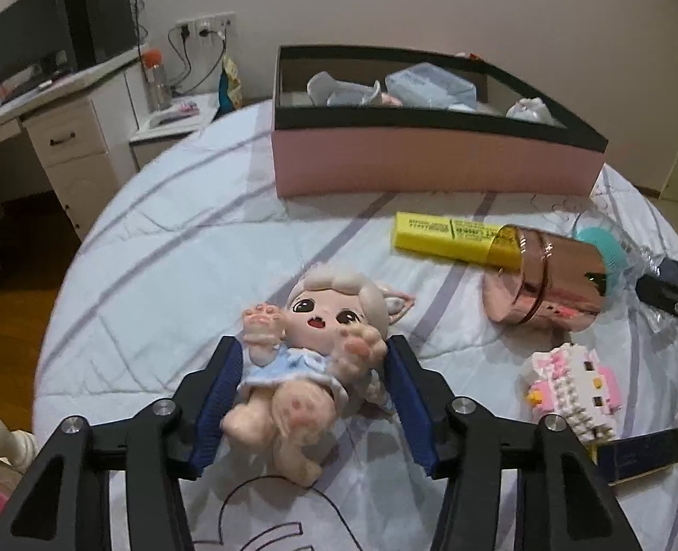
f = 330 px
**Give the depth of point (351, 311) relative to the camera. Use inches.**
4.2

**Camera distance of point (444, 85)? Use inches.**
10.8

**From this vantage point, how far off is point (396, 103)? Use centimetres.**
24.5

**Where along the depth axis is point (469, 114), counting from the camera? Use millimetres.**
173

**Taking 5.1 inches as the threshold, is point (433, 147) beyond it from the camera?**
yes

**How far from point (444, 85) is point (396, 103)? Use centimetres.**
7.7

